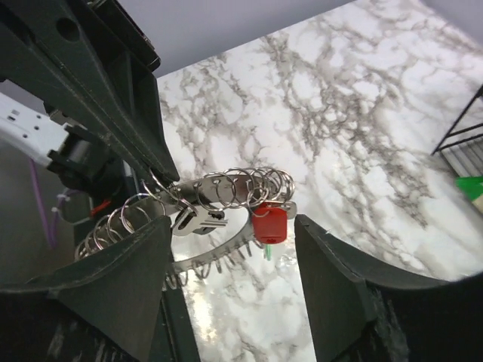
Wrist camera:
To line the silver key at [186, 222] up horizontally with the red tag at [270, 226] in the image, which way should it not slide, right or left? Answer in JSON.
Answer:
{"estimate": "left"}
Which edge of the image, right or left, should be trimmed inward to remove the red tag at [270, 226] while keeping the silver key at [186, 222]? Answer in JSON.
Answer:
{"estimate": "right"}
